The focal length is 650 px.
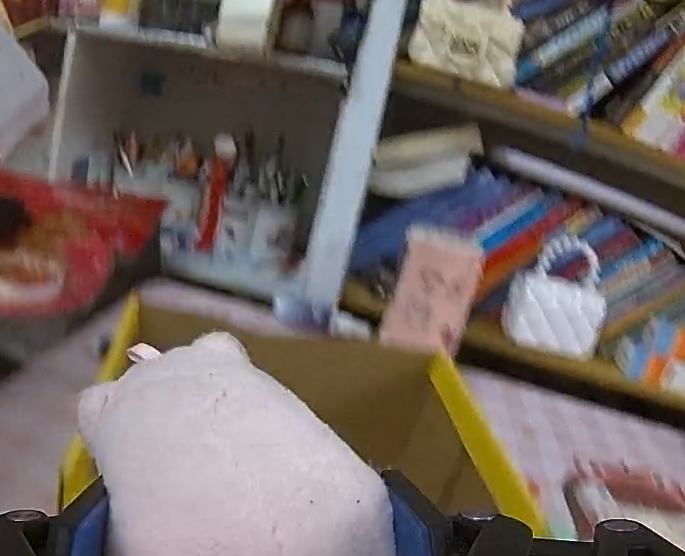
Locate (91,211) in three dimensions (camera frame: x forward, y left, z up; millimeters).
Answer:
(765, 309, 87)

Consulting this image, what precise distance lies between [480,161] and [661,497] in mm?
468

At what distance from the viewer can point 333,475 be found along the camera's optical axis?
0.120m

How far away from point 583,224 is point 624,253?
7.0 cm

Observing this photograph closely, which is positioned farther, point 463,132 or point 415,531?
point 463,132

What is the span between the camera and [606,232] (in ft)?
2.698

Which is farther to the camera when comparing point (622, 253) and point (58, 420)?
point (622, 253)

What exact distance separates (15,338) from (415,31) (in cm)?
53.9

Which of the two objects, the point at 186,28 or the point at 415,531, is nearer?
the point at 415,531

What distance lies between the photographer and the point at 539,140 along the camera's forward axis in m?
0.833

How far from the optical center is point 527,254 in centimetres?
83.2

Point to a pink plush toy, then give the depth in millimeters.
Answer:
[241, 494], 112 millimeters

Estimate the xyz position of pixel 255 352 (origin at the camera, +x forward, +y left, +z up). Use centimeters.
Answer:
(47.4, 6.3, -5.5)

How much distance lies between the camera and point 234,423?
12.6 cm

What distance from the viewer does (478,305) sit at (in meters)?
0.847

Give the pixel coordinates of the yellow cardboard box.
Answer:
[485,437]

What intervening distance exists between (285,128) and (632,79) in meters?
0.518

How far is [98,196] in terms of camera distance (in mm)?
807

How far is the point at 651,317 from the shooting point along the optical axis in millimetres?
828
